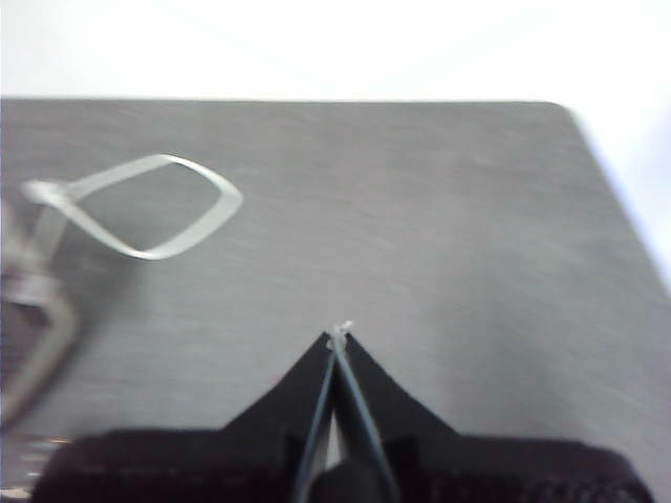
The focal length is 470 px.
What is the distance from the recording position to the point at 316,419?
87 millimetres

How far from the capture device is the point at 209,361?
0.487 m

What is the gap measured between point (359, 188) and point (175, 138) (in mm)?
296

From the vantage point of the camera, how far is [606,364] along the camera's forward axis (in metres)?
0.504

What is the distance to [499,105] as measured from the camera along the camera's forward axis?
0.826 meters

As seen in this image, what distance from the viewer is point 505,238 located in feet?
2.026

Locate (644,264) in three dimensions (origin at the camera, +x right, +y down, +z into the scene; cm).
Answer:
(37.8, 1.8, 59.8)

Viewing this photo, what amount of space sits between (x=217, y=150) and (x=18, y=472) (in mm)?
468

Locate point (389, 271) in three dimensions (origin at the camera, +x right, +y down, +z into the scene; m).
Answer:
(0.055, 0.027, 0.573)

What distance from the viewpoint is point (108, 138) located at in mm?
718

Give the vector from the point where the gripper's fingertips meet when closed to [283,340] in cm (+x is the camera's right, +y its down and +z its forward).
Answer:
(-6.5, 7.1, 37.4)

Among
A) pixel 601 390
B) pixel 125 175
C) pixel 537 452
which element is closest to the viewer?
pixel 537 452

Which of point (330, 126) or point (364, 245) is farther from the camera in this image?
point (330, 126)

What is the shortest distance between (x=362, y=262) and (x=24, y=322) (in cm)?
34.7

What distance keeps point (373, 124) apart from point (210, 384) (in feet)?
1.614

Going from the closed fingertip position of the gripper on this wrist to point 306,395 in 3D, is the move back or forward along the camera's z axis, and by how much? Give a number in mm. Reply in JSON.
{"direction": "back", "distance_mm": 43}

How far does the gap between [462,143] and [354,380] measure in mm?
706

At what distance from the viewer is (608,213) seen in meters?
0.656

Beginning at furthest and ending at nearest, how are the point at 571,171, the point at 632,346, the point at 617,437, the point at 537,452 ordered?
the point at 571,171
the point at 632,346
the point at 617,437
the point at 537,452

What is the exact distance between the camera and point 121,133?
2.387ft

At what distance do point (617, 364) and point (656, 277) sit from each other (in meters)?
0.152

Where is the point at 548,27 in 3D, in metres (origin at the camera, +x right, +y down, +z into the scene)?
(0.315, -0.342, 0.730)

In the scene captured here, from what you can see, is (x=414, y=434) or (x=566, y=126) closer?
(x=414, y=434)

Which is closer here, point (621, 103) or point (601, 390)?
point (601, 390)

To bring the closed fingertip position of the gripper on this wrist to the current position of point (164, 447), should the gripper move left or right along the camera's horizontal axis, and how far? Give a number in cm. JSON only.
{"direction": "left", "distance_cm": 2.1}

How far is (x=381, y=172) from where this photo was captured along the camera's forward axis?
694mm

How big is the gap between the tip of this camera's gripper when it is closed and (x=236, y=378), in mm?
373
